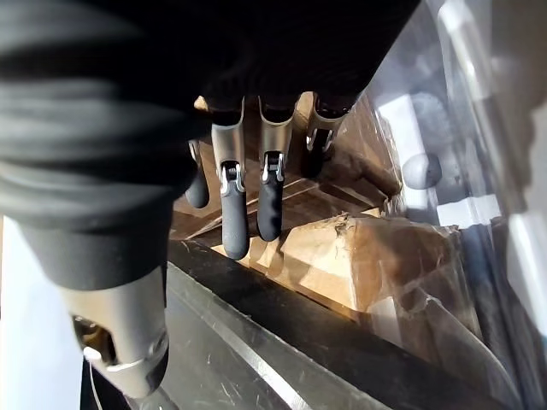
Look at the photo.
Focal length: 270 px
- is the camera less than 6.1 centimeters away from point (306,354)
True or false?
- false
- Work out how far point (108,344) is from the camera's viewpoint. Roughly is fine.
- I'd say 0.07 meters.
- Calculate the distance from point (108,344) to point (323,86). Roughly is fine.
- Around 0.09 meters, point to point.
